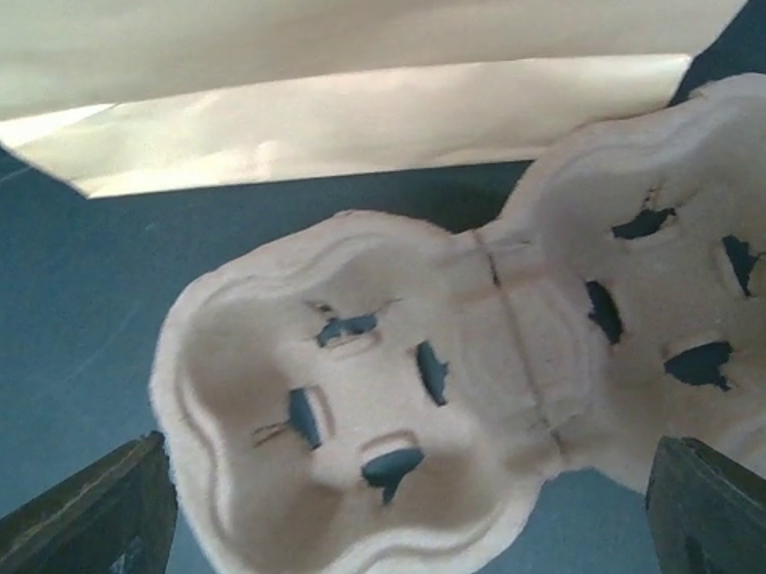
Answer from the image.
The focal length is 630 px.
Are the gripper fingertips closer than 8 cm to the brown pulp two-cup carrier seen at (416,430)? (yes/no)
no

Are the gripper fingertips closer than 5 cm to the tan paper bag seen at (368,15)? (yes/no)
no

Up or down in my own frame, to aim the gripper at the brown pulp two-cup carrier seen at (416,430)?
down

